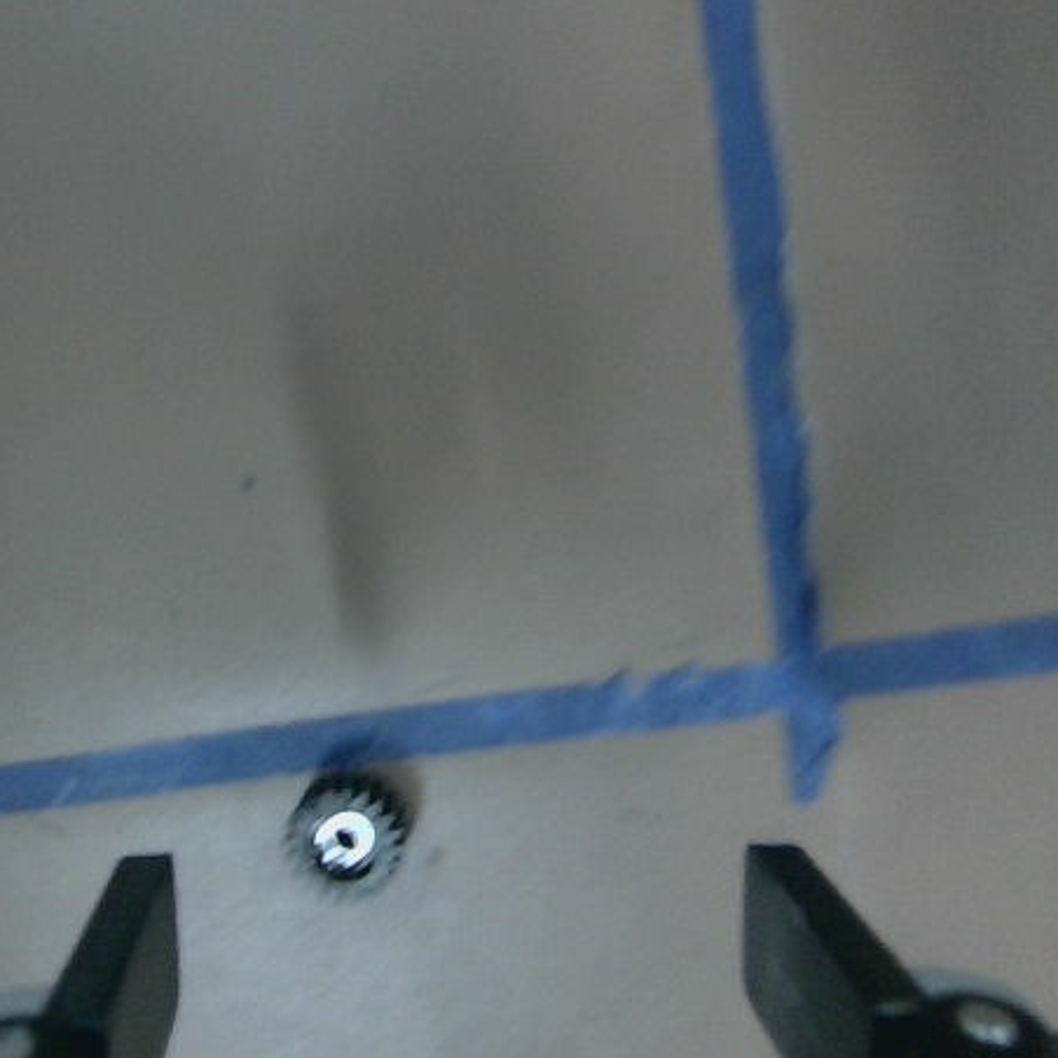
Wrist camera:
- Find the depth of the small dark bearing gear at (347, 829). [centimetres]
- approx. 20.9 centimetres
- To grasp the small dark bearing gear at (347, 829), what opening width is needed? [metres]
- approx. 0.021 metres
